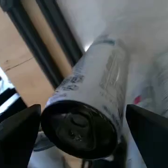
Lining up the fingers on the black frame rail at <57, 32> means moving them 1.3 inches to the left and 2.1 inches up.
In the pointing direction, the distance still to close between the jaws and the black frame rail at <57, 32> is 6.0 inches.
